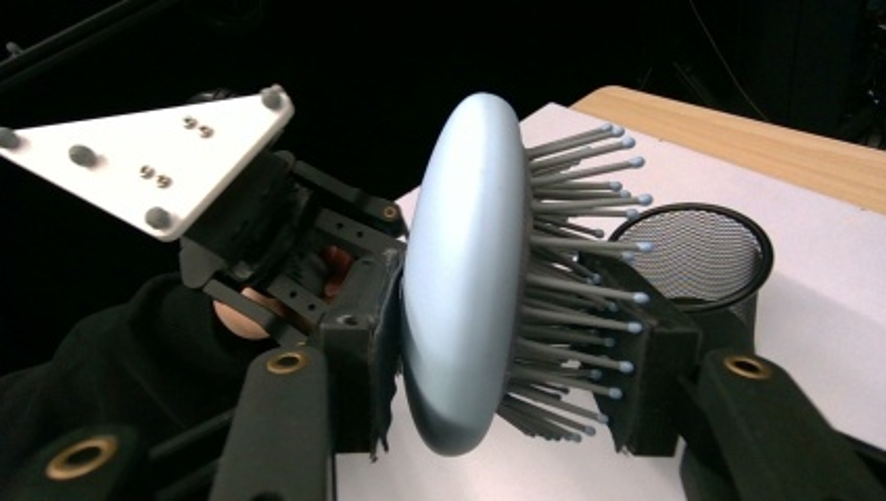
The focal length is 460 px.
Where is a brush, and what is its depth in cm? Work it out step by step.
Position in the image: (529, 324)
Edge pixels: (404, 274), (636, 274)
Size in pixels = 636 - 404 = 232 px
Real size ≈ 4.6 cm
Distance = focal length · real size / size in pixels = 460 · 4.6 / 232 = 9.1 cm
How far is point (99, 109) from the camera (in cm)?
84.9
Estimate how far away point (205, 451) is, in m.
0.063
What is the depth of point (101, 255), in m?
0.967
